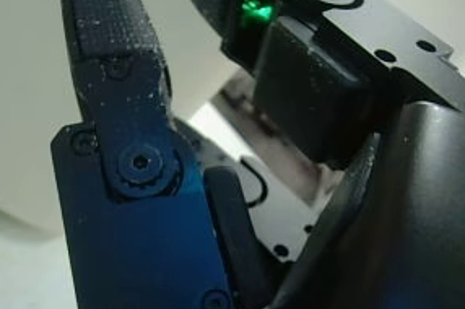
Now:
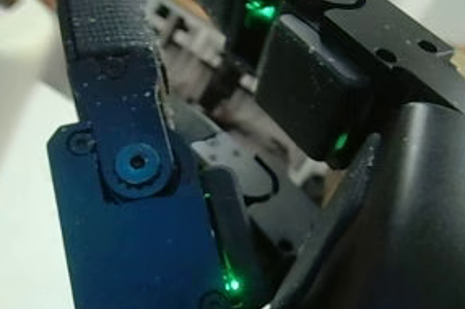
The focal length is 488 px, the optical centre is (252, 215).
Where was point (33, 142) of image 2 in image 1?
hidden
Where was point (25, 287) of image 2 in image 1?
hidden
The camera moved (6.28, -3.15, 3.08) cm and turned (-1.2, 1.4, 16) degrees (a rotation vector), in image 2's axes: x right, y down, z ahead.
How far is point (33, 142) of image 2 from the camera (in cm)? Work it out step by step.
Same point in image 1: hidden, so can't triangulate
Depth by eye ≈ 47.4 cm
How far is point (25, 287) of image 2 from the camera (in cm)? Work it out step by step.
Same point in image 1: hidden, so can't triangulate
Depth by eye ≈ 32.0 cm
